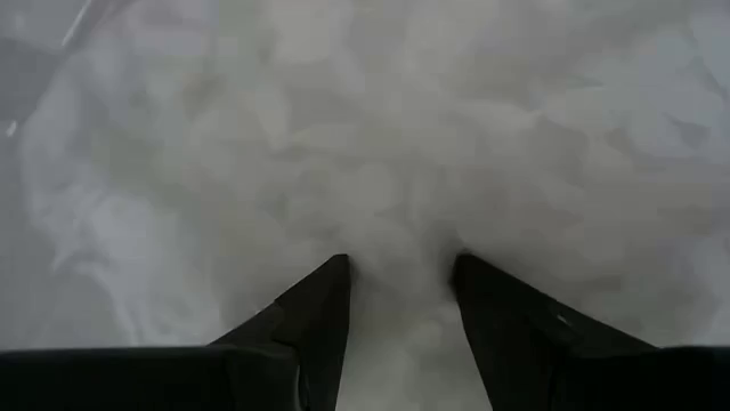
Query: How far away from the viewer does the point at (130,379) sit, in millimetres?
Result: The camera is 36 millimetres from the point at (130,379).
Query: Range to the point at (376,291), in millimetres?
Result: Approximately 110 millimetres.
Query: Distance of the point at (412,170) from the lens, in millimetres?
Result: 106 millimetres from the camera.
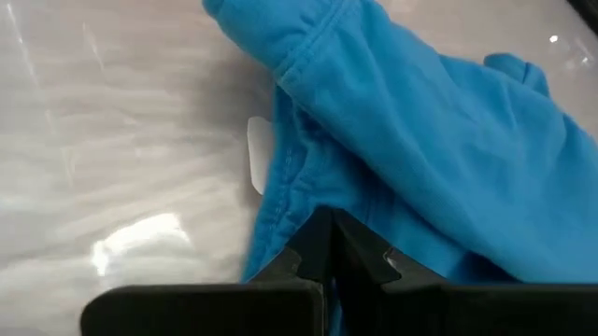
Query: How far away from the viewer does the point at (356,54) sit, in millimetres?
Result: The camera is 120 millimetres from the point at (356,54).
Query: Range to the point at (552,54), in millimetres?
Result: Approximately 392 millimetres.
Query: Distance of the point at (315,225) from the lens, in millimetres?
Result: 90 millimetres from the camera.
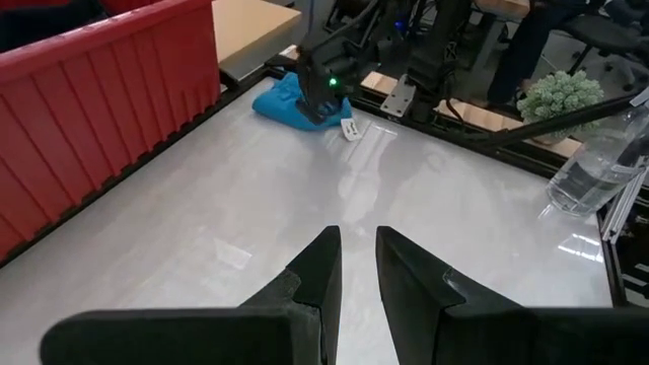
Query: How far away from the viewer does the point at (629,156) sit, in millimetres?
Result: The camera is 494 millimetres from the point at (629,156).
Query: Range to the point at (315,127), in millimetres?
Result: Approximately 649 millimetres.
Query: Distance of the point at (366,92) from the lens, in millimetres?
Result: 773 millimetres from the camera.
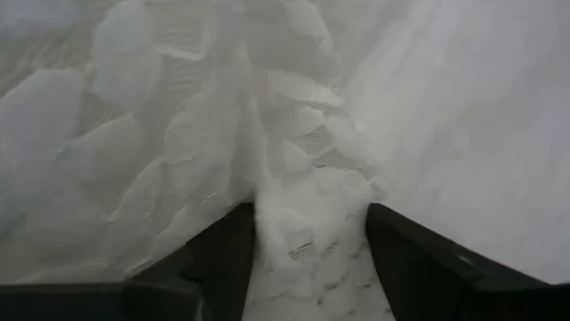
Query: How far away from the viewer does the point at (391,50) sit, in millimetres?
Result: The camera is 115 millimetres from the point at (391,50).
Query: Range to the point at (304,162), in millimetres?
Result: Approximately 101 millimetres.
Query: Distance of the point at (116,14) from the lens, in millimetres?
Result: 89 millimetres from the camera.
